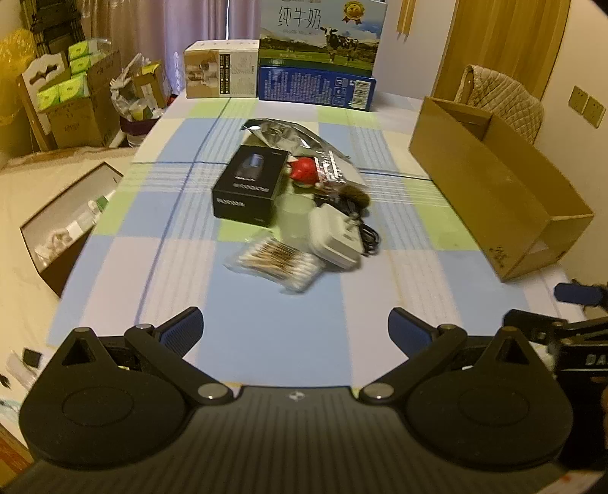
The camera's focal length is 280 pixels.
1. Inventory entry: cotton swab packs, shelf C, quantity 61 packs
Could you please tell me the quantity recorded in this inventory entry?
61 packs
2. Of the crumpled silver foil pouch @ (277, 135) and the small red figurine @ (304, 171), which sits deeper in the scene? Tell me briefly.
The crumpled silver foil pouch is the more distant one.
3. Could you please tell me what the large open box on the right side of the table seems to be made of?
Brown cardboard
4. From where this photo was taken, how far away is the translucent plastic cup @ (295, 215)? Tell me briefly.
38.5cm from the camera.
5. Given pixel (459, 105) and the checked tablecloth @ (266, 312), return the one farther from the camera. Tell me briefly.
Pixel (459, 105) is farther.
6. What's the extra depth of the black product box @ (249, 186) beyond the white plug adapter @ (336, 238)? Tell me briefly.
That's about 4.9cm.
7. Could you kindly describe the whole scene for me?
A table with a checked cloth in pale blue, green and white stands in a room, with a cluster of small items in the middle, including a black box, a bag of cotton swabs and a white plastic item with a dark cable. A printed carton with cows on it and another box sit at the far end, and an open cardboard box is on the right. More boxes and packets are on the left beyond the table, and black gripper parts reach in from the bottom and right.
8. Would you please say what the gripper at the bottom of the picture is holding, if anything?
Nothing
